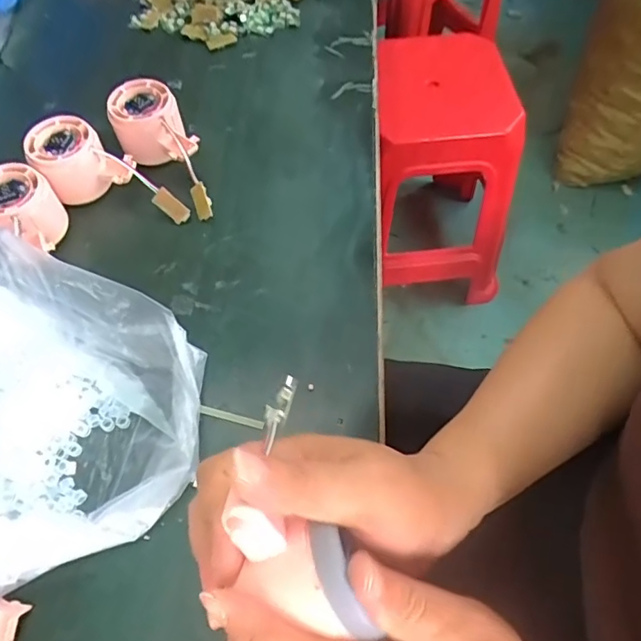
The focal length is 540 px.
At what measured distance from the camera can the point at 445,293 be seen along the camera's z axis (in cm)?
128.3

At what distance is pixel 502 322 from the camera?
126.1cm

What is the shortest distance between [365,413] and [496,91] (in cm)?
81.9

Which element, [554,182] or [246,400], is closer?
[246,400]

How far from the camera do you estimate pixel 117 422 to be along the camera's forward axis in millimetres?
371

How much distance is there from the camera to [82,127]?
45.0cm

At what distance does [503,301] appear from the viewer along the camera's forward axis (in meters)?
1.282

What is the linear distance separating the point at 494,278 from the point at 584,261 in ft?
1.099

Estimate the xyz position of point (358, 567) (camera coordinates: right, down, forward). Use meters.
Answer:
(0.014, 0.093, 0.204)

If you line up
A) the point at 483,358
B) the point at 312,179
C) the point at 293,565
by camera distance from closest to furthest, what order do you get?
1. the point at 293,565
2. the point at 312,179
3. the point at 483,358

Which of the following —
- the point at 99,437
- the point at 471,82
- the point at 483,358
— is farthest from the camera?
the point at 483,358

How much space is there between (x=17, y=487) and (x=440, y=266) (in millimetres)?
954

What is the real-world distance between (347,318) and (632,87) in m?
1.167

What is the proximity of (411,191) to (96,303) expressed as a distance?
1.193 m

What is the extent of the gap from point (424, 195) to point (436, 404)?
1036 millimetres

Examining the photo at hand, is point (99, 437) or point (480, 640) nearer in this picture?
point (480, 640)

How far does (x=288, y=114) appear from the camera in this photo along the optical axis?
51.4 cm

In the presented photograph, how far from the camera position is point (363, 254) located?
440 mm

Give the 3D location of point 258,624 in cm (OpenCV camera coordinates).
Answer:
(-2.3, 11.2, 20.0)

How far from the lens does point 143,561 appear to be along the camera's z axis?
0.326m

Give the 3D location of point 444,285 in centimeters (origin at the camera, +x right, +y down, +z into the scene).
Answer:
(29.0, -8.2, 126.3)

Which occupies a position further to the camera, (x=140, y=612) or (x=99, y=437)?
(x=99, y=437)

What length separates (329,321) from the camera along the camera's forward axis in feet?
1.333
